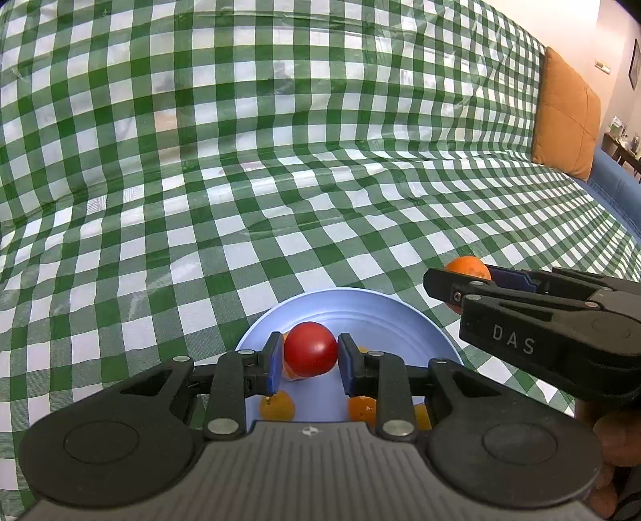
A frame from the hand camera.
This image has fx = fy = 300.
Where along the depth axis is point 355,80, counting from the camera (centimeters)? It's about 44.0 cm away.
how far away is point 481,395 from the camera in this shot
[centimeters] Depth: 7.3 cm.
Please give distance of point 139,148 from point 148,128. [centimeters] Straight line: 3.3 cm.
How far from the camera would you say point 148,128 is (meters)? Point 148,128 sits about 0.351 m away.
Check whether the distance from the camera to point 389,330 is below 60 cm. Yes
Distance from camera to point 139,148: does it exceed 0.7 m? No
